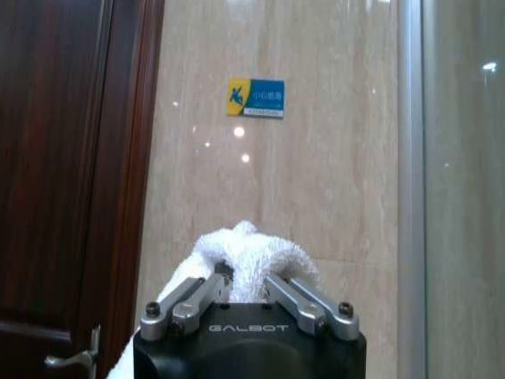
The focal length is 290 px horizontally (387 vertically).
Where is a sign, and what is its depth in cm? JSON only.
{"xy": [252, 96], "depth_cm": 62.3}
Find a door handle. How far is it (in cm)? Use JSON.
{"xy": [86, 358], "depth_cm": 70.2}
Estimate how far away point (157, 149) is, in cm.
63.8
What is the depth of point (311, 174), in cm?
58.4
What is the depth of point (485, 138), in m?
0.540
